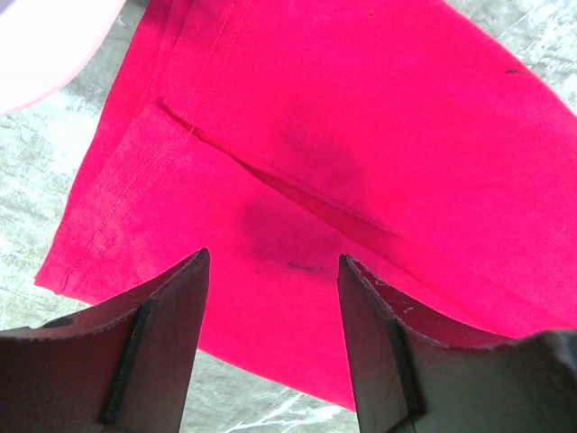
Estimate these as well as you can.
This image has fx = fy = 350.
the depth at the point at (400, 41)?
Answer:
0.163 m
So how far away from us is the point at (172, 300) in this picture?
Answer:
0.105 m
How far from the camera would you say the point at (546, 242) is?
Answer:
0.210 m
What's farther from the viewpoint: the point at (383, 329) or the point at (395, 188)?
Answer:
the point at (395, 188)
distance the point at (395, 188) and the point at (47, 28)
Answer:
0.163 m
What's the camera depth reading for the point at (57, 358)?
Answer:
0.053 m
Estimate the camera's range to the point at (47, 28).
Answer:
0.061 m
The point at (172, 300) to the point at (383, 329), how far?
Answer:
0.061 m
